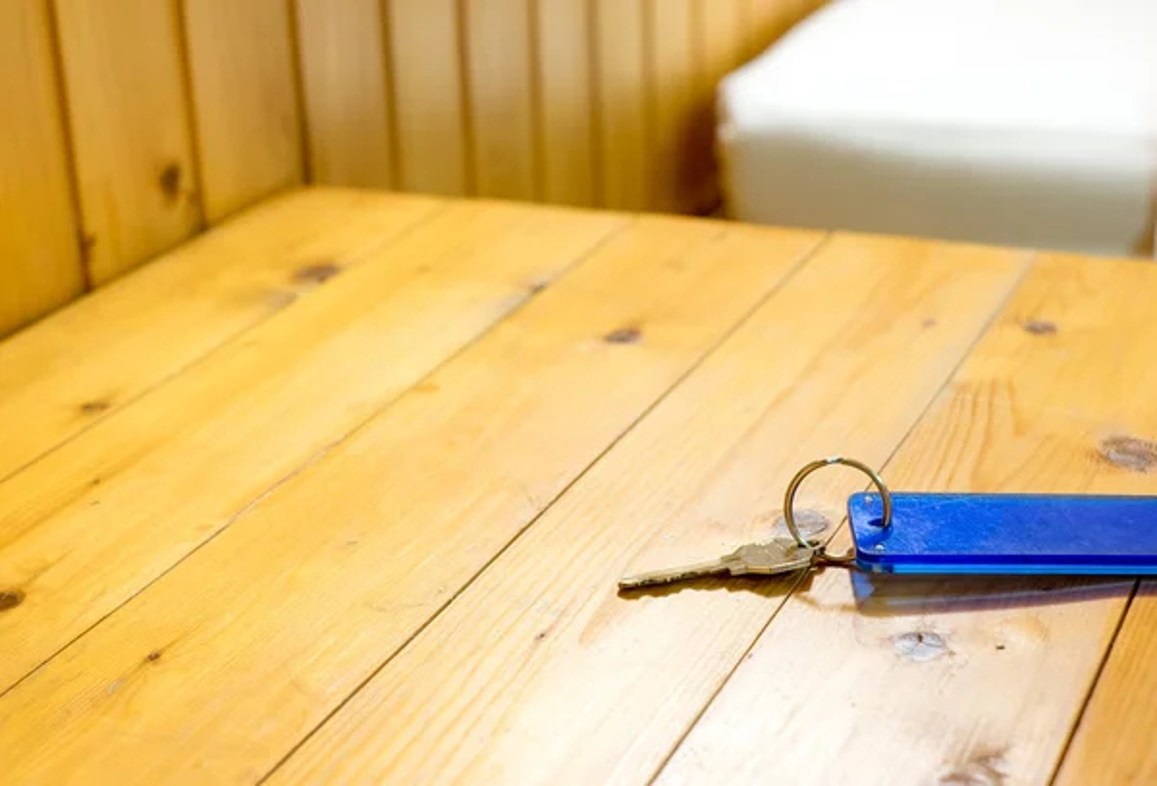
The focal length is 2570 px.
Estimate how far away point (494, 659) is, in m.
0.596
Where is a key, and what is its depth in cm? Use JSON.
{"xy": [737, 565], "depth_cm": 62.3}
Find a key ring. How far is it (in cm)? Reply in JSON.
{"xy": [818, 467], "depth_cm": 63.0}
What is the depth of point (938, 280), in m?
0.809
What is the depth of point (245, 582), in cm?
63.1
